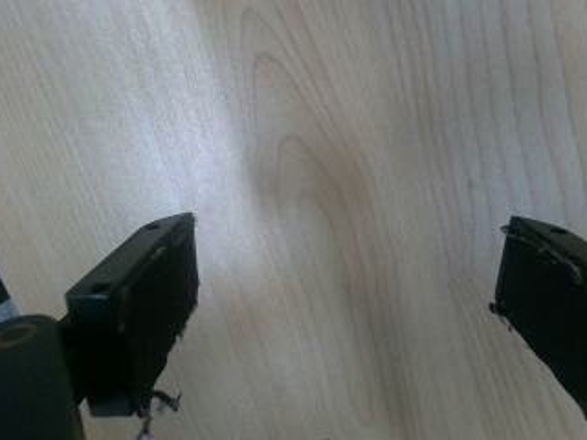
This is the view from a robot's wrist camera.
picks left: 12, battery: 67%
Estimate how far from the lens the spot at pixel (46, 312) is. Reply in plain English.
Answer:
16 cm, roughly.
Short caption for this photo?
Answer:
Open gripper over a bare wooden surface
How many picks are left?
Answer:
12 picks
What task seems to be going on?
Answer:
No clear task; nothing is being held
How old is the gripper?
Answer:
I can't tell its age from a photo.
